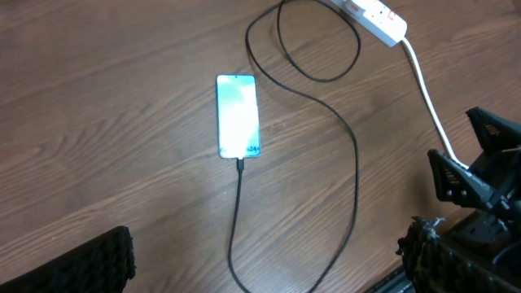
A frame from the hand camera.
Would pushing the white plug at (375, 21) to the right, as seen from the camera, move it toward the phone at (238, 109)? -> no
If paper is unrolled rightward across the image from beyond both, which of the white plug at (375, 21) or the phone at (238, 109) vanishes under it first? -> the phone
